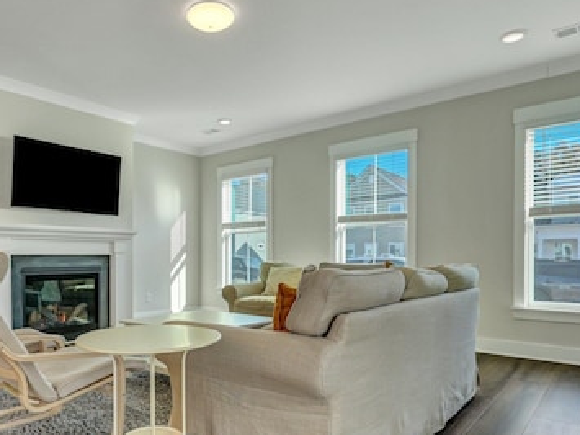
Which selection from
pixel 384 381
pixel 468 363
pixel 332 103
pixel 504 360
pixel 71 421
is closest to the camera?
pixel 384 381

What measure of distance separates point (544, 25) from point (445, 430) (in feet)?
9.81

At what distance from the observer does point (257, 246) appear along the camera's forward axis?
6.27m

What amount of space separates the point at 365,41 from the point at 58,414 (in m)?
3.49

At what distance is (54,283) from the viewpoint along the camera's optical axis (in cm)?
420

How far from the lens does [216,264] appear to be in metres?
6.54

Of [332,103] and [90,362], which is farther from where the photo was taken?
[332,103]

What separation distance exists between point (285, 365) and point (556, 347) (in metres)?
3.58

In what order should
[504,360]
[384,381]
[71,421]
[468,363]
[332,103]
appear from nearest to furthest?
[384,381], [71,421], [468,363], [504,360], [332,103]

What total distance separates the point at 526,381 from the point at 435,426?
5.03ft

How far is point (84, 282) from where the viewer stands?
4488mm

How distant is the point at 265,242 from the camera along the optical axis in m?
6.15

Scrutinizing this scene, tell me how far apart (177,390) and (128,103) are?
3695mm

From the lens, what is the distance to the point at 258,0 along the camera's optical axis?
2993mm

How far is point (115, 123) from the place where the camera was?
4948mm

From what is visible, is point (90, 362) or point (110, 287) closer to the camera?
point (90, 362)

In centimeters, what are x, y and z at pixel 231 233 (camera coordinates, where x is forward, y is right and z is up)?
(650, -93, -25)

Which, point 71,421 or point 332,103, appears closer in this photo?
point 71,421

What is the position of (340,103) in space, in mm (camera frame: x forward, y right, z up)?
(5169, 510, 1246)

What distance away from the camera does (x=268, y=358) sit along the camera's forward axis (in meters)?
1.62

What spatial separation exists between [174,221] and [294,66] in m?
3.21

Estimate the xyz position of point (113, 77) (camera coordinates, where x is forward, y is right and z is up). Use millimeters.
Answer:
(4011, -1680, 1306)

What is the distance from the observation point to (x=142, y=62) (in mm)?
3763
